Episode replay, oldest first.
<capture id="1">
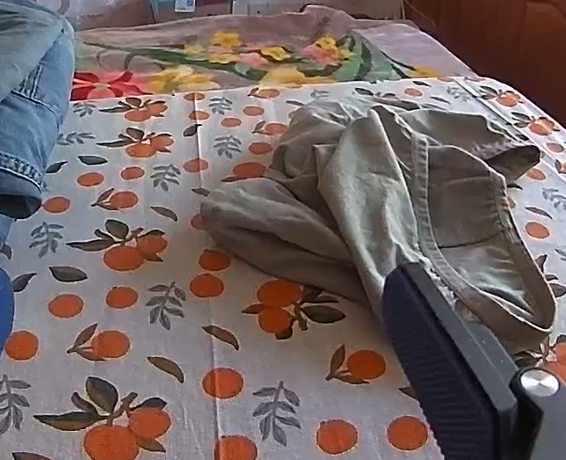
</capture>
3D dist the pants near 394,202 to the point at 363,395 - 132 mm
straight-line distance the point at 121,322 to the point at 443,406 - 243 mm
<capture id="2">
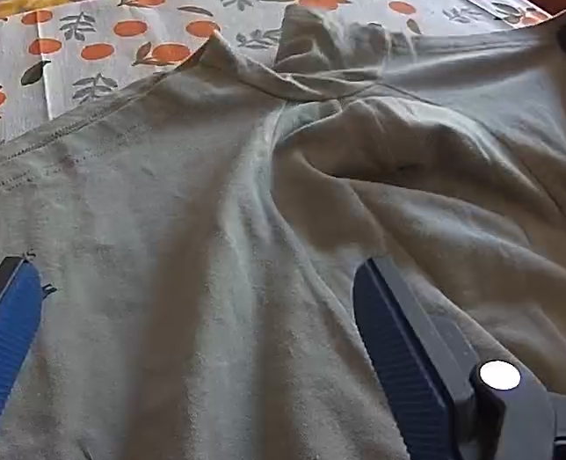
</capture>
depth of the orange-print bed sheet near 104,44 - 282 mm
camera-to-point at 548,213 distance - 220 mm
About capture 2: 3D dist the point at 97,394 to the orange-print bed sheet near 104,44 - 210 mm
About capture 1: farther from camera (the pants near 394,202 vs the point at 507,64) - The point at 507,64
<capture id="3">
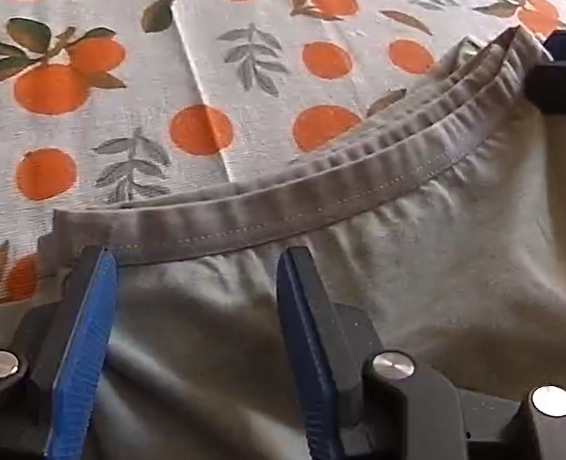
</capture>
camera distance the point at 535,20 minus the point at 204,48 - 60 mm
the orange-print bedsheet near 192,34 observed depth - 190 mm
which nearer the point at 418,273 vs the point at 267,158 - The point at 418,273
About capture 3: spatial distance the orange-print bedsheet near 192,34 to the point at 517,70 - 121 mm
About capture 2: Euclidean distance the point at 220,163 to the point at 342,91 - 75 mm
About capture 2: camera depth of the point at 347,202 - 210 mm
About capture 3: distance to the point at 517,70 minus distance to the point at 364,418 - 97 mm
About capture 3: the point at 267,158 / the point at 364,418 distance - 105 mm
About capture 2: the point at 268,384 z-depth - 157 mm
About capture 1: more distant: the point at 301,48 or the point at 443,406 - The point at 301,48
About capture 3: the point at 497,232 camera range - 151 mm
